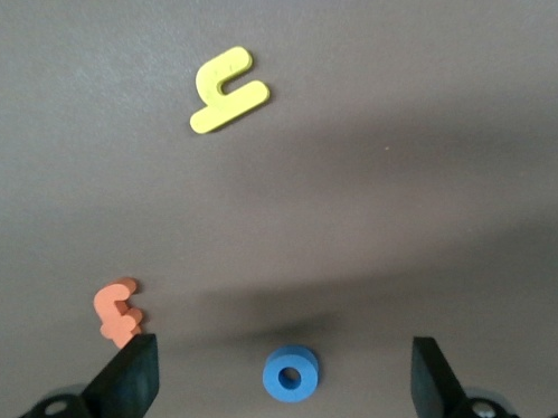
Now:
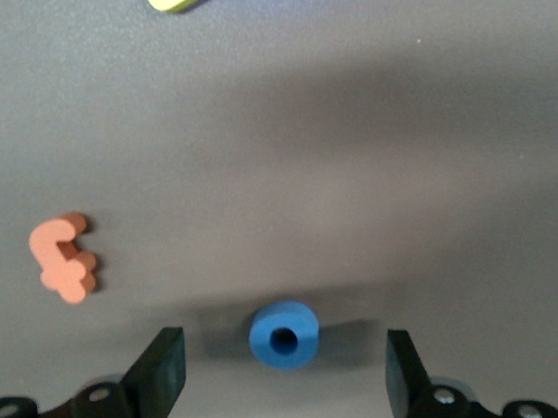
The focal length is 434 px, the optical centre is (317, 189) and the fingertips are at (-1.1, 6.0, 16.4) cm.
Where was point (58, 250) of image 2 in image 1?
[115, 308]
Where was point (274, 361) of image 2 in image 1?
[282, 394]
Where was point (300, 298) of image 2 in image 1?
[304, 342]
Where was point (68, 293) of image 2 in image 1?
[121, 341]
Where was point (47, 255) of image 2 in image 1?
[107, 311]
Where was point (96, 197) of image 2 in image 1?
[145, 265]
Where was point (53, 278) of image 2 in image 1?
[110, 330]
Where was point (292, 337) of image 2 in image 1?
[297, 375]
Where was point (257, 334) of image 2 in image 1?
[269, 372]
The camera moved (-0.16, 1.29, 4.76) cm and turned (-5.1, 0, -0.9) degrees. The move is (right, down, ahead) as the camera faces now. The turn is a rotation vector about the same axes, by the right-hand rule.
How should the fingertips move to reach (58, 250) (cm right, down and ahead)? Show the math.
In image 1: (115, 308)
Lens distortion: small
Corrected for the turn = (115, 308) rotated by (5.1, 0, 0.9) degrees = (117, 264)
Shift in x = 117 - 58 = 59 px
Pixels from centre = 117 - 317 = -200 px
Depth = (focal length * move right - pixels from centre * move ahead) / shift = (434 * (-0.16) - (-200) * 4.76) / 59 = (-69.44 - (-952)) / 59 = 882.56 / 59 = 15.0 cm
Right of the camera = (x - centre x) * depth / focal length = (58 - 317) * 15.0 / 434 = -9.0 cm
Down from the camera = (y - centre y) * depth / focal length = (250 - 189) * 15.0 / 434 = 2.1 cm
Offset = (right, down, depth) - fingertips = (-9.0, 2.1, 15.0) - (-1.1, 6.0, 16.4) = (-7.9, -3.9, -1.4) cm
Would closing now pinch that exact spot? no
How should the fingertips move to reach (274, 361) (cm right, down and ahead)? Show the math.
In image 1: (282, 394)
Lens distortion: small, but the point shifts too little to triangulate reliably
Depth by eye ~ 15.7 cm
Right of the camera = (x - centre x) * depth / focal length = (274 - 317) * 15.7 / 434 = -1.6 cm
Down from the camera = (y - centre y) * depth / focal length = (361 - 189) * 15.7 / 434 = 6.2 cm
Offset = (right, down, depth) - fingertips = (-1.6, 6.2, 15.7) - (-1.1, 6.0, 16.4) = (-0.5, 0.2, -0.7) cm
Would closing now pinch that exact spot? yes
